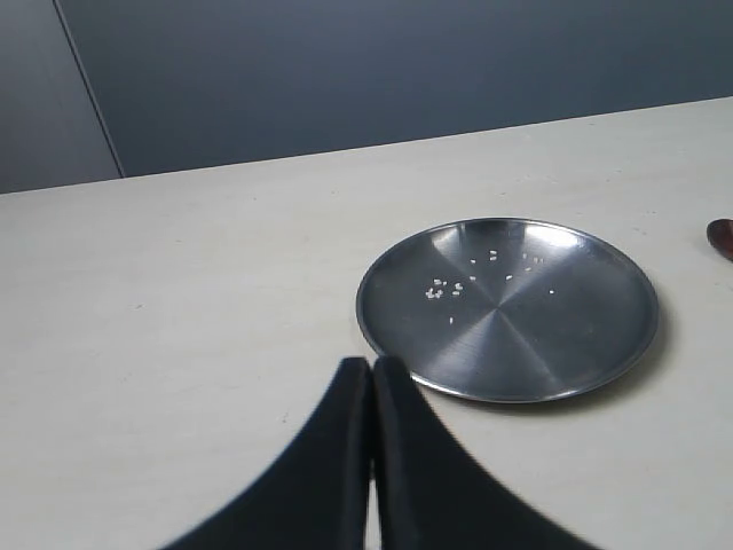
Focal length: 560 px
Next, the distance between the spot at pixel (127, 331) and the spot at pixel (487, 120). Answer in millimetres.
695 millimeters or so.
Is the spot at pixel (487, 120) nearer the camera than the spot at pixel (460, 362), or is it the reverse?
That's the spot at pixel (460, 362).
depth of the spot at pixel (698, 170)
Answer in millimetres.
Around 552 millimeters.
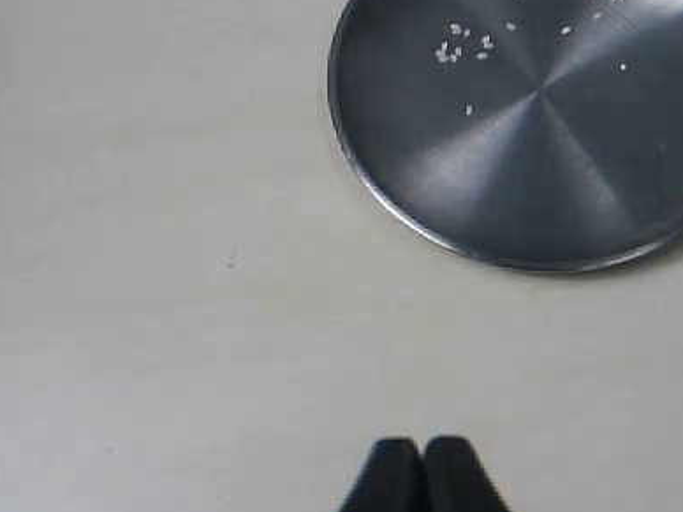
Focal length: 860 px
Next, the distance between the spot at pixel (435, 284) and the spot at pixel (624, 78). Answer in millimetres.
139 millimeters or so.
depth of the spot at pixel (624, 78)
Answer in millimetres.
Around 410 millimeters.
